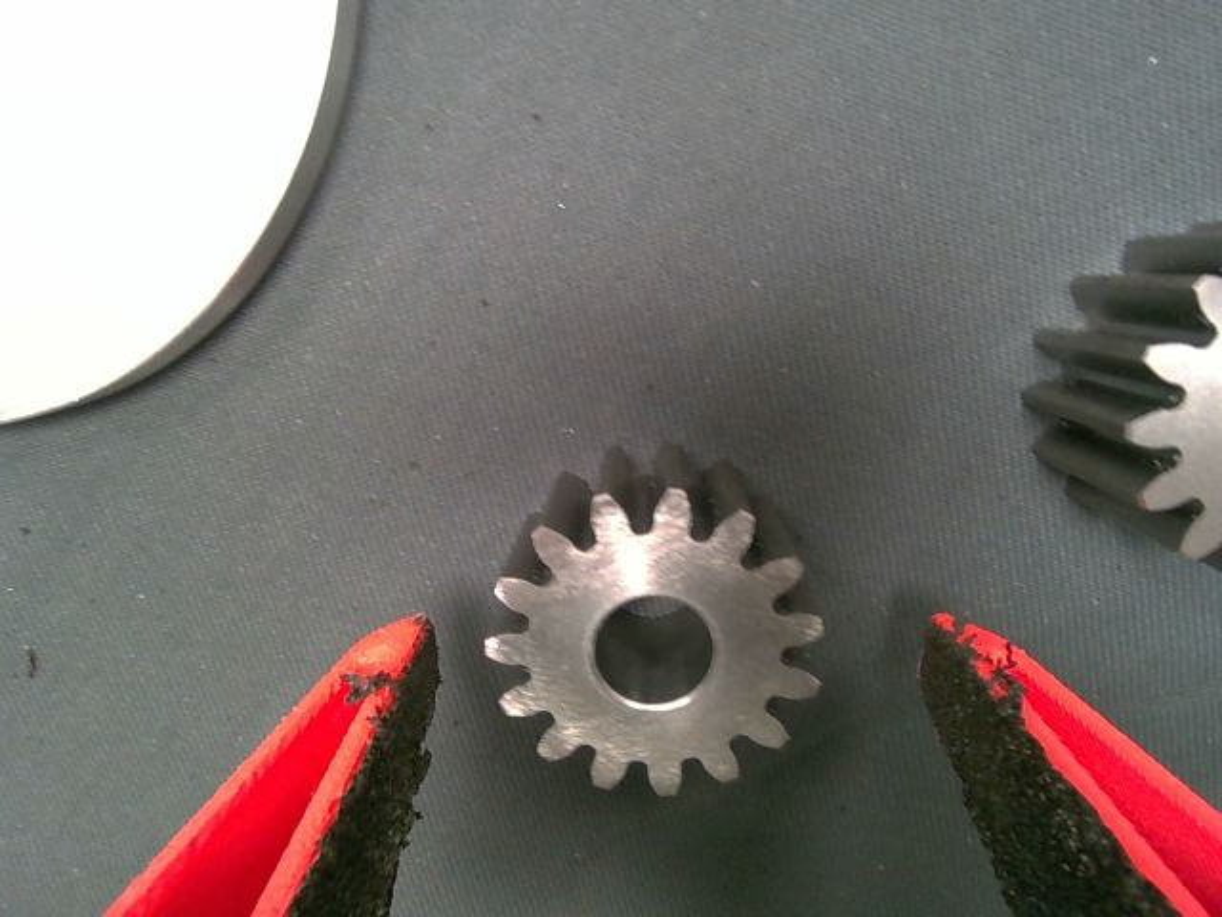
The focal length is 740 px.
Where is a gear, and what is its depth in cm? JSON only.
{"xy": [676, 535], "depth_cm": 8.8}
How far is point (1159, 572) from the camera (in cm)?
11.2
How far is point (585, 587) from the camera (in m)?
0.090
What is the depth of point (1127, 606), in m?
0.113
